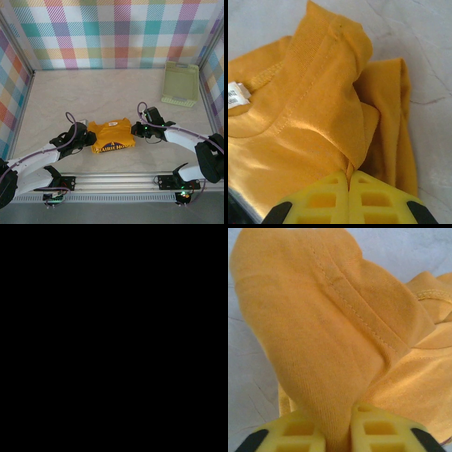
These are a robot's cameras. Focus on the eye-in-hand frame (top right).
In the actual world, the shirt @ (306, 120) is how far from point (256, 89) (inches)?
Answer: 2.1 in
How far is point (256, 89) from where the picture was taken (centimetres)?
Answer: 12.5 cm
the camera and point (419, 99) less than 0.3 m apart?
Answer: yes
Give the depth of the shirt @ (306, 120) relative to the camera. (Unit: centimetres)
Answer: 9.6 cm
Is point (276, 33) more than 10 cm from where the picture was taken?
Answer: yes
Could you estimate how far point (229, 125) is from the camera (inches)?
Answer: 5.9 in
